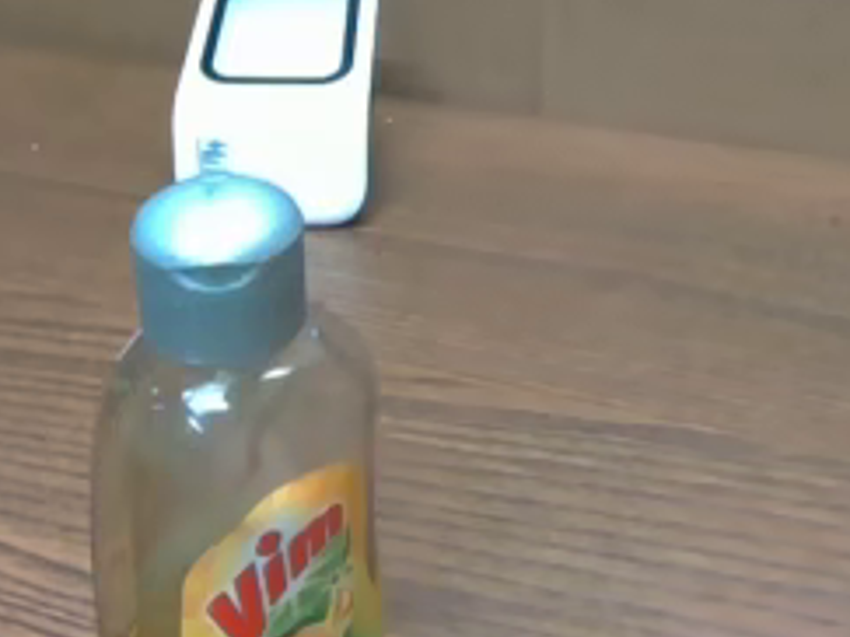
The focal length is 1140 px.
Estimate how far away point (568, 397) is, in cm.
41.8
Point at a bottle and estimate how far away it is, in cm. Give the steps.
Position in the image: (239, 579)
Opposite edges: (97, 487), (373, 478)
Apparent size = sqrt((373 - 97)**2 + (487 - 478)**2) = 276 px
Actual size ~ 5.5 cm
Distance from the camera = focal length * actual size / apparent size = 1140 * 5.5 / 276 = 22.7 cm
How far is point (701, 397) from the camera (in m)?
0.42
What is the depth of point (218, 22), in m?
0.56
